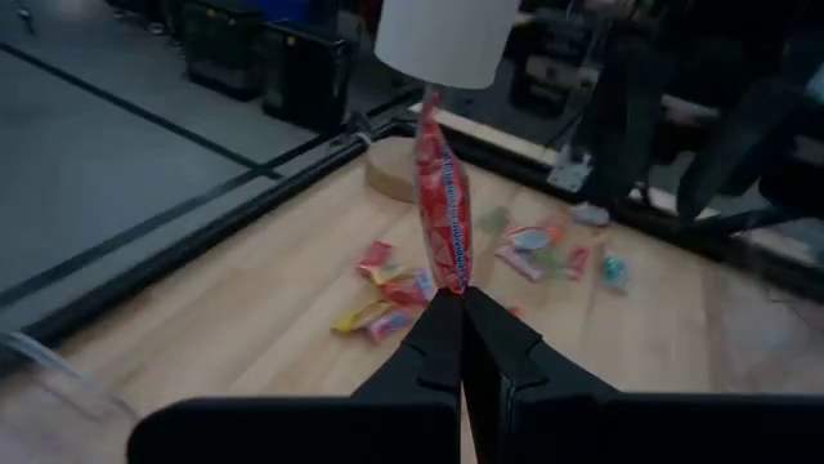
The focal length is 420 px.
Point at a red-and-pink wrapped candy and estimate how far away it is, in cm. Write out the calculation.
Pixel: (442, 193)
Endpoints: (417, 195), (468, 192)
Apparent size = √((468 − 417)² + (195 − 192)²) = 51 px
Actual size ≈ 1.3 cm
Depth = focal length × actual size / apparent size = 420 × 1.3 / 51 = 10.7 cm
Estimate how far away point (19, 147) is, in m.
1.897
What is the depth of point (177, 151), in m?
2.108
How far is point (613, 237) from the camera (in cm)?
61.4
